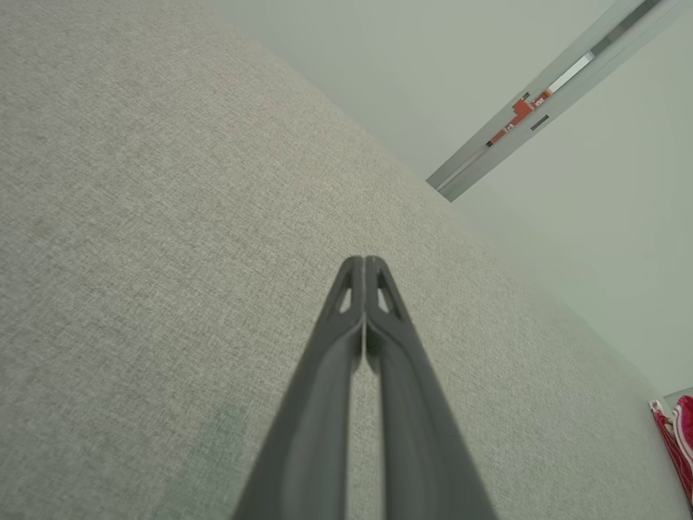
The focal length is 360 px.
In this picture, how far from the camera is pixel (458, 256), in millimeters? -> That's 355 mm.
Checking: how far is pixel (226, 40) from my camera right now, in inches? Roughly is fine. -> 13 in from the camera.
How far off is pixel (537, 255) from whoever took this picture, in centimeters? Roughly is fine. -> It's roughly 81 cm from the lens.
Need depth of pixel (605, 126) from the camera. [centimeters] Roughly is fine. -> The camera is 61 cm from pixel (605, 126).
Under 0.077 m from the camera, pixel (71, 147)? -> no
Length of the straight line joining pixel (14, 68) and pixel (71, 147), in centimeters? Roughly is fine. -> It's about 6 cm.
